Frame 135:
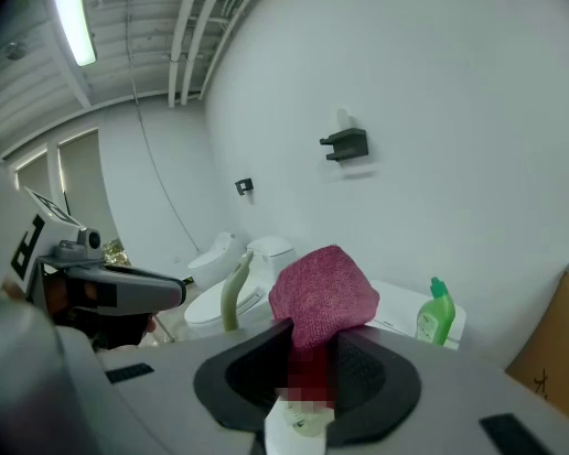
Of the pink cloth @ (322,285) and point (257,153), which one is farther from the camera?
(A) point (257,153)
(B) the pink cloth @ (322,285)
A
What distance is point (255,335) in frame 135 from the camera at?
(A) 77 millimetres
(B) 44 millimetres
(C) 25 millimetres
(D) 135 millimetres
A
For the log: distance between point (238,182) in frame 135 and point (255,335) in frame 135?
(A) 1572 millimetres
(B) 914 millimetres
A
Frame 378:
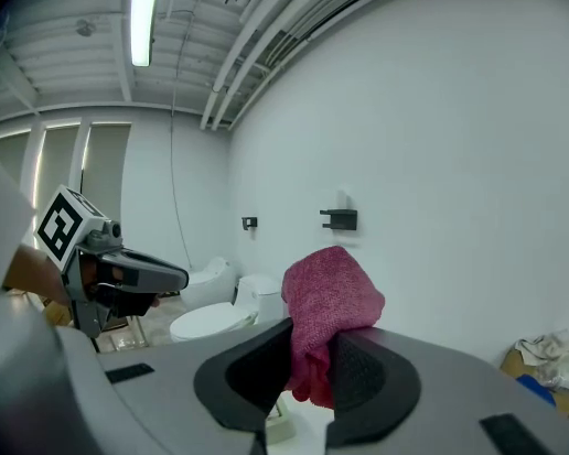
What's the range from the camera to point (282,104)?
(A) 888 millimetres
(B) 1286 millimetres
B
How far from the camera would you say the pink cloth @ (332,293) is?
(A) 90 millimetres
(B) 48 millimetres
A
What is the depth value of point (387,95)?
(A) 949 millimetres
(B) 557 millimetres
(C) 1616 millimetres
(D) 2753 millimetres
B
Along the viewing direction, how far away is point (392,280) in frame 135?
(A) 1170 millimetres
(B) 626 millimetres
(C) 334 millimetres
B
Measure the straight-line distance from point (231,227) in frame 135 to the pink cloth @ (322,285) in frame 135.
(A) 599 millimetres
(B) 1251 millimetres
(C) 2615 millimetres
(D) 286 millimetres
C
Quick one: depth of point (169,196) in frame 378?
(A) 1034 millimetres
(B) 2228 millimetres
B
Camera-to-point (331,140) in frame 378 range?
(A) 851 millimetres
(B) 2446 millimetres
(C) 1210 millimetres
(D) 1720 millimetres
A
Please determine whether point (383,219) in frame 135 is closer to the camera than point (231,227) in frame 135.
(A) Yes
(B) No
A
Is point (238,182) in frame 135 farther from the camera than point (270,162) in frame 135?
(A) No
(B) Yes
B
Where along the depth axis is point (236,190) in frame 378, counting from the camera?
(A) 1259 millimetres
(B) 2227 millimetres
B
